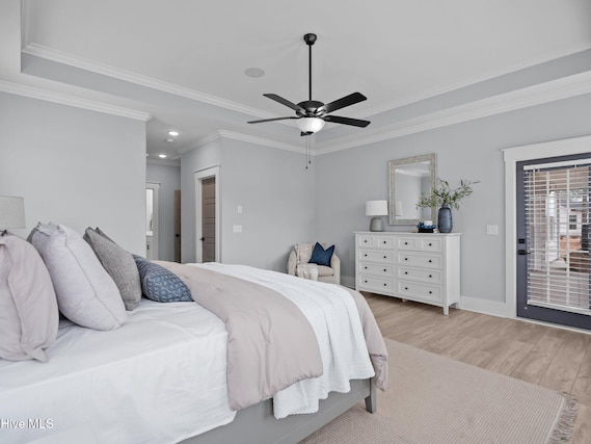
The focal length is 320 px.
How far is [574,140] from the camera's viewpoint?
3.44 metres

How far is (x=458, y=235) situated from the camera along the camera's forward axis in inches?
169

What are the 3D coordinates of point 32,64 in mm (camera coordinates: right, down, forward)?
(-2592, -1546, 3137)

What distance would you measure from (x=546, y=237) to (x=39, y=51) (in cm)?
570

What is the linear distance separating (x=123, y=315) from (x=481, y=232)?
419 cm

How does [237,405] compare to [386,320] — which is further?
[386,320]

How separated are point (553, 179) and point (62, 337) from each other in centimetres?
457

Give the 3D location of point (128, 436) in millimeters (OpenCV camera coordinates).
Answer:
(-579, 741, 1107)

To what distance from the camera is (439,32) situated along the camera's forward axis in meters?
2.98

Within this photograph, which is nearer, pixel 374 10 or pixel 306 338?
pixel 306 338

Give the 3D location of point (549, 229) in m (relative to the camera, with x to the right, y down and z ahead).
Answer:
(2.85, 0.08, 3.66)

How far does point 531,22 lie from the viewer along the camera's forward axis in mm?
2842

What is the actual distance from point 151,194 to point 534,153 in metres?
6.90

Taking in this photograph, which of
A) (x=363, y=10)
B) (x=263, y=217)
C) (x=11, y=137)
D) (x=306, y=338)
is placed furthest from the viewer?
(x=263, y=217)

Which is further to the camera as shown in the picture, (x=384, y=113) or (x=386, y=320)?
(x=384, y=113)

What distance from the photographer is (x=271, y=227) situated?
5619 mm

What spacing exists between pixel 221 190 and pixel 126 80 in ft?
6.36

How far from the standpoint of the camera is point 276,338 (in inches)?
57.9

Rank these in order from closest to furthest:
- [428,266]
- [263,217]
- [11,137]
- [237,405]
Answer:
[237,405] → [11,137] → [428,266] → [263,217]

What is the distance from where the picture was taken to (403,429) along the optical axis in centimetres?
186

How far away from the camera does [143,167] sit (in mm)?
4150

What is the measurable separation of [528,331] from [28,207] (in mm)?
5493

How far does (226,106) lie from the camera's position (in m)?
4.57
